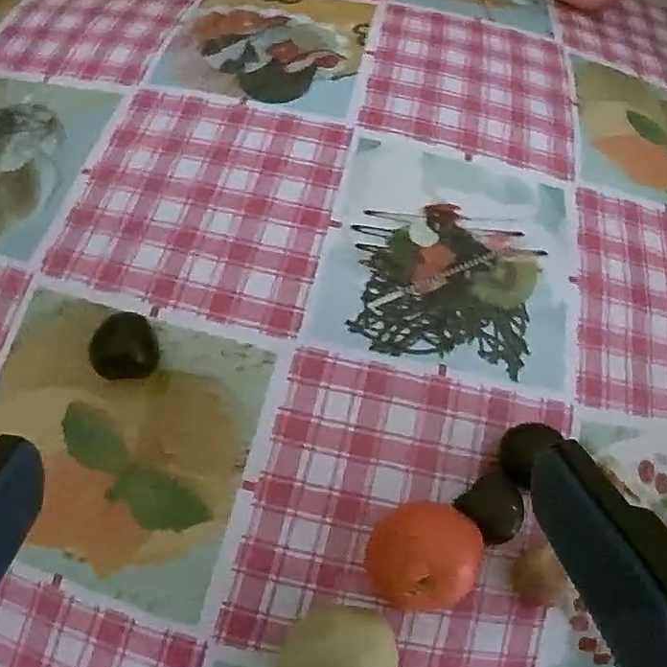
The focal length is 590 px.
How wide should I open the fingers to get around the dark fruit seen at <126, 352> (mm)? 28
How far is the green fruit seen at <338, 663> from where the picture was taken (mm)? 150
